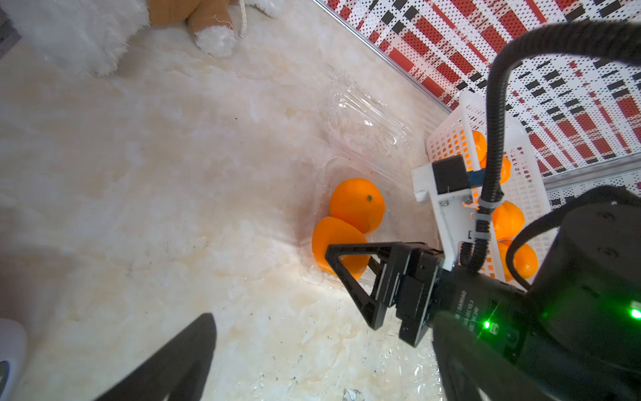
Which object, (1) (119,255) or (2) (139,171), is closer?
(1) (119,255)

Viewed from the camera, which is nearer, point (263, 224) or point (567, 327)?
point (567, 327)

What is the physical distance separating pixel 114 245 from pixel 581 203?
13.65 inches

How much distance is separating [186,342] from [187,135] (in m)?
0.228

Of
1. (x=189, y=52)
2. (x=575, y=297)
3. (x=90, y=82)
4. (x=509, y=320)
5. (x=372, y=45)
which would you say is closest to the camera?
(x=575, y=297)

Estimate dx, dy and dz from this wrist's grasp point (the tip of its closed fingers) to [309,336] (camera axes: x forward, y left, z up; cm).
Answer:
(16.7, 1.6, -10.0)

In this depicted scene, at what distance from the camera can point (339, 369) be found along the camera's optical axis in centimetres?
27.1

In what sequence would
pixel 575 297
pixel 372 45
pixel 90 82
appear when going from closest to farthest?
pixel 575 297 < pixel 90 82 < pixel 372 45

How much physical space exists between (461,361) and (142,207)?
26.2 cm

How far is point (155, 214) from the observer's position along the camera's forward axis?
21.7cm

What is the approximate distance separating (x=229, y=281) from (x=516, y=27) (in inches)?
25.38

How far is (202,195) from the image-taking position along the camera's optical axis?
0.791 feet

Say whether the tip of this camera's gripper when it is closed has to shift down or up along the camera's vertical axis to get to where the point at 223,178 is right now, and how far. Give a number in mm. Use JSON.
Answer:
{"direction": "up", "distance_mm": 72}

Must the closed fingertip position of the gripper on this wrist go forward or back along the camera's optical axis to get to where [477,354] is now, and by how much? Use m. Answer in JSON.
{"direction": "back", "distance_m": 0.024}

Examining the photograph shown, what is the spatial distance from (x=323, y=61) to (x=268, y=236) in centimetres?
29.1

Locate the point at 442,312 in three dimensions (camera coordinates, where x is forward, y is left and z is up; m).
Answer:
(0.094, -0.049, -0.045)

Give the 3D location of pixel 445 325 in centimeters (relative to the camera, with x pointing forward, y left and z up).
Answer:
(8.8, -4.8, -4.7)

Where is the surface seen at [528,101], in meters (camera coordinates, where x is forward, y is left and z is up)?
(0.562, -0.513, 0.227)

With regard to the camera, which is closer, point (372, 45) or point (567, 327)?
point (567, 327)

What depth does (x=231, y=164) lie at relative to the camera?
264mm

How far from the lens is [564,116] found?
0.571 m

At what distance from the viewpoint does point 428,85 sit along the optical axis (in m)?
0.581

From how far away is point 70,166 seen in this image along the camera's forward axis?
195 mm

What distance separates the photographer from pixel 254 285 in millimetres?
246

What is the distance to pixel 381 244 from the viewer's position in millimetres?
196

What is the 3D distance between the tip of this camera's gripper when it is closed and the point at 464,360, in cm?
5.1

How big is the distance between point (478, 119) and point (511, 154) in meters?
0.136
